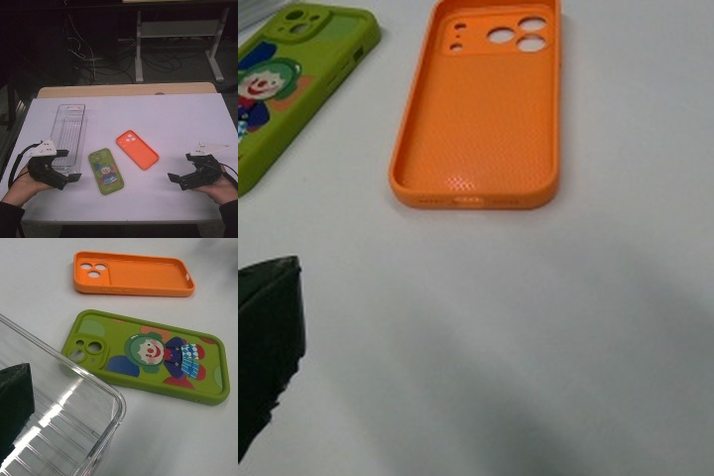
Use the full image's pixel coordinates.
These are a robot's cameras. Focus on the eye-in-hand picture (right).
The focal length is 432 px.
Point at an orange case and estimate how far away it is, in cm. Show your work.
Pixel: (480, 104)
Opposite edges: (407, 105), (558, 105)
Size in pixels = 558 − 407 = 151 px
Real size ≈ 7.5 cm
Depth = focal length × real size / size in pixels = 432 × 7.5 / 151 = 21.5 cm
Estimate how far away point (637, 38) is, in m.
0.230
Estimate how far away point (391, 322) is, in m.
0.161
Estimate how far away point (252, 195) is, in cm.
20.9
